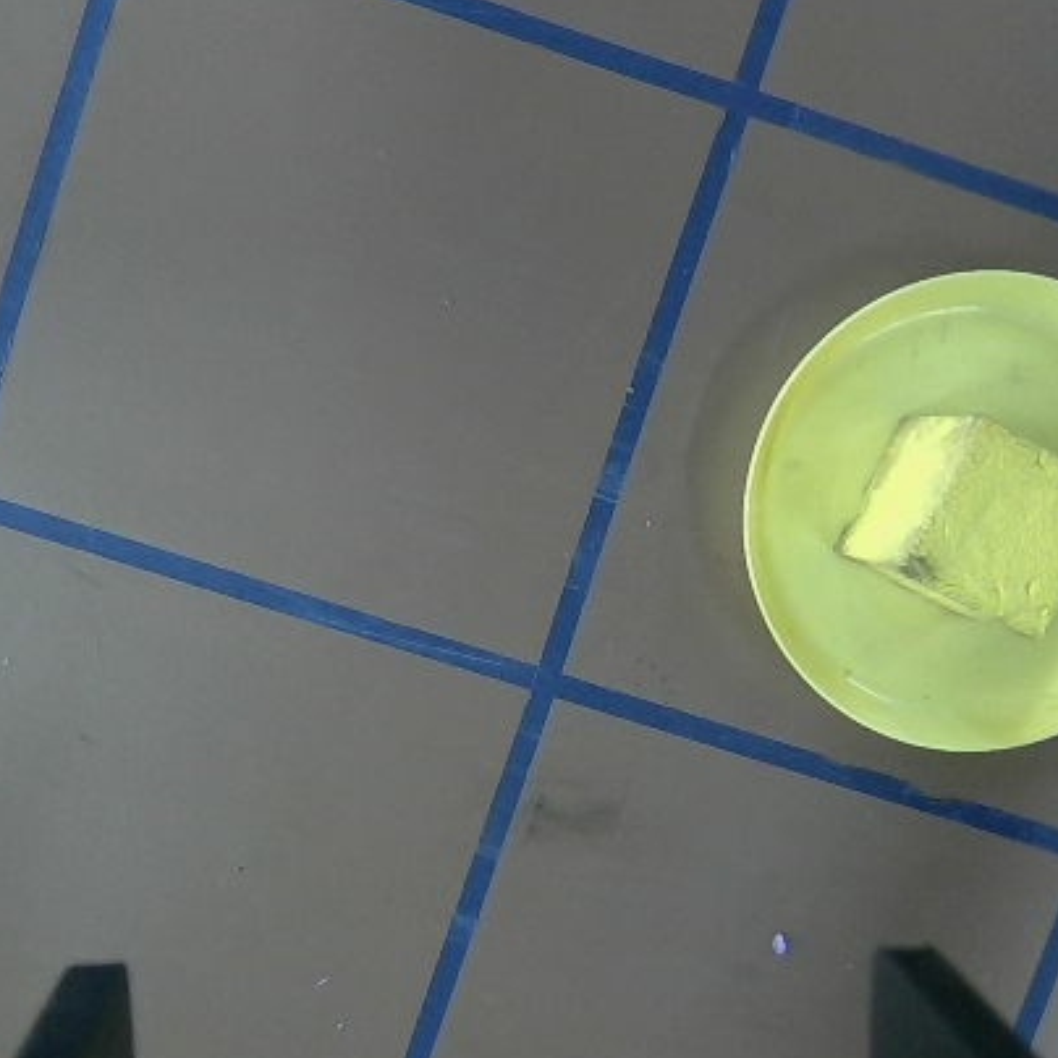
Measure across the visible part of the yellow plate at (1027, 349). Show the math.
True size ≈ 18.6 cm
Edges: (979, 273), (979, 750)
Apparent size = 750 - 273 = 477 px
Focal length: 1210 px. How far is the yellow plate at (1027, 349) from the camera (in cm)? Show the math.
Distance from the camera = focal length * true size / apparent size = 1210 * 18.6 / 477 = 47.2 cm
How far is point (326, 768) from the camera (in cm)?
48.6
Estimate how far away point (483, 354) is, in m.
0.474
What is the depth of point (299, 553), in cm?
47.9
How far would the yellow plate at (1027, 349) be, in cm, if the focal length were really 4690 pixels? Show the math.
Distance from the camera = focal length * true size / apparent size = 4690 * 18.6 / 477 = 182.9 cm
